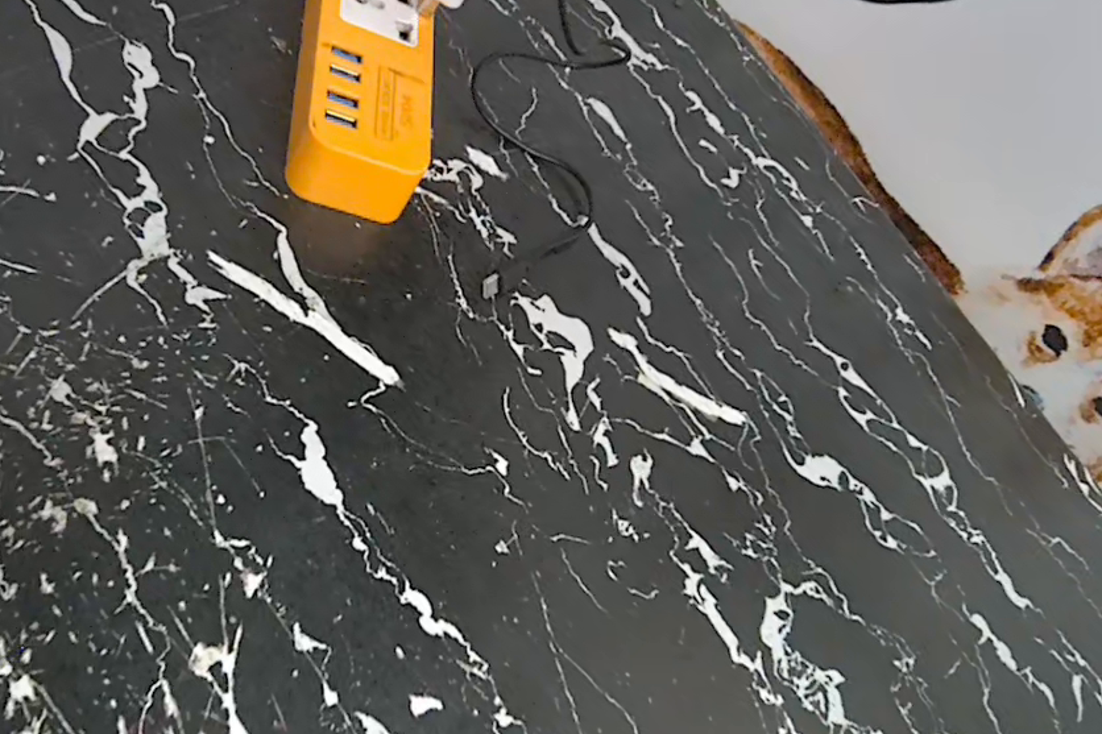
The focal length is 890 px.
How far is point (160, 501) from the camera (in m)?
0.273
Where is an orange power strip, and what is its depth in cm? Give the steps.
Pixel: (372, 19)
Opposite edges: (305, 33), (431, 48)
Size in pixels = sqrt((431 - 305)**2 + (48 - 33)**2) = 127 px
Real size ~ 5.2 cm
Distance = focal length * real size / size in pixels = 890 * 5.2 / 127 = 36.4 cm
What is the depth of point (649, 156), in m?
0.443
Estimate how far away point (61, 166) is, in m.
0.306
